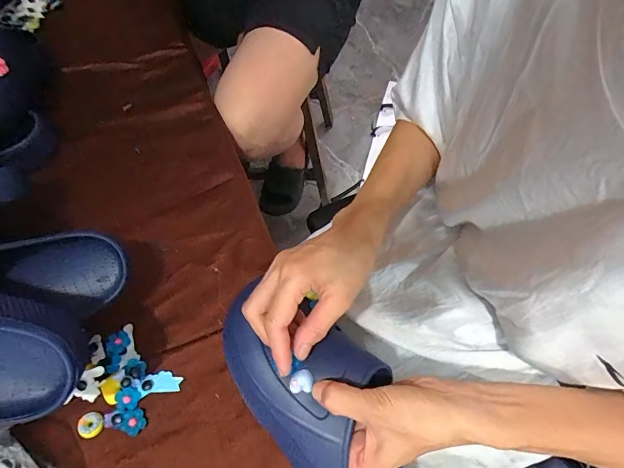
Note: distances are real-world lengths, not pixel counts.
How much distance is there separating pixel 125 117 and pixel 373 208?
0.451m

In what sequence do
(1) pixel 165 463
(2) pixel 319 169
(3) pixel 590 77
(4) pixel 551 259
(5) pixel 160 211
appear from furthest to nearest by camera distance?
(2) pixel 319 169
(5) pixel 160 211
(1) pixel 165 463
(4) pixel 551 259
(3) pixel 590 77

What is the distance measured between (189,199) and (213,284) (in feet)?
0.439

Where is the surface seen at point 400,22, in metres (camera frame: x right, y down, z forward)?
(0.393, -0.948, 1.720)

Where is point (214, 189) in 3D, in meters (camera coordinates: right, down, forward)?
(-0.135, -0.061, 0.504)

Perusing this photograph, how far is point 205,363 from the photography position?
398 millimetres

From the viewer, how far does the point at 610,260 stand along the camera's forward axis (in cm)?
21.2

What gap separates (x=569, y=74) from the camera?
0.697 ft

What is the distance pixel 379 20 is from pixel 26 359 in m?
1.825

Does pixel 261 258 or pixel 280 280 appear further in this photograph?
pixel 261 258

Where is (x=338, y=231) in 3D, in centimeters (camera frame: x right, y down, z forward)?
(2.1, -0.2, 31.1)

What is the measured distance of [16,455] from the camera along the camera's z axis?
1.026 ft

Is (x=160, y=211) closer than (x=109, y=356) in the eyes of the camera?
No

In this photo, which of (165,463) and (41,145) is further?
(41,145)

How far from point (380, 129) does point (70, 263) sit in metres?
1.186

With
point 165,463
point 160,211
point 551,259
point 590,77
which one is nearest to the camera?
point 590,77

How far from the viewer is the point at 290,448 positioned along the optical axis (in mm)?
293

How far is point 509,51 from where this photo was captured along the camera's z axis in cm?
26.1

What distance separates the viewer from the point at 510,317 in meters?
0.309

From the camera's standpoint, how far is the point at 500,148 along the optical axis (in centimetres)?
27.8

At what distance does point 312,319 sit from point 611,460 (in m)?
0.233

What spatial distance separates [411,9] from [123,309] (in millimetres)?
1843

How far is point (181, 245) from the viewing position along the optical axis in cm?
46.8
